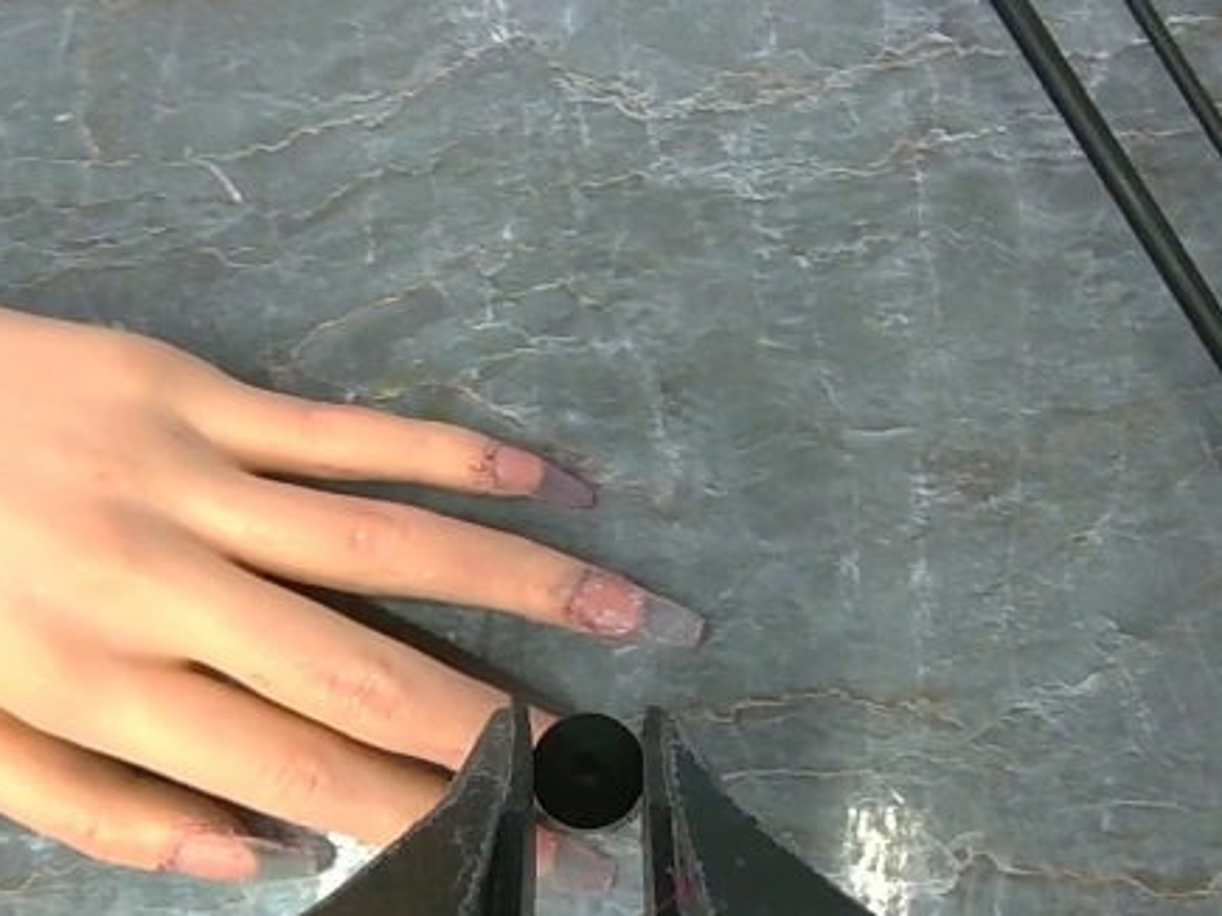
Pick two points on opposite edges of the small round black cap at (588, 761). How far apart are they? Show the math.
True size ≈ 1.4 cm
Endpoints: (588, 715), (588, 830)
Apparent size = 830 − 715 = 115 px
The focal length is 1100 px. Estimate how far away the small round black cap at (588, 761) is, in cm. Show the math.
Depth = focal length × true size ÷ apparent size = 1100 × 1.4 ÷ 115 = 13.4 cm
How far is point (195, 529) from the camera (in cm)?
18.1
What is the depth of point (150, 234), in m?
0.222
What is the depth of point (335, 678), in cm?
17.9
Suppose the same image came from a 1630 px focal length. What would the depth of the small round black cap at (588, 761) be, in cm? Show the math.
Depth = focal length × true size ÷ apparent size = 1630 × 1.4 ÷ 115 = 19.8 cm
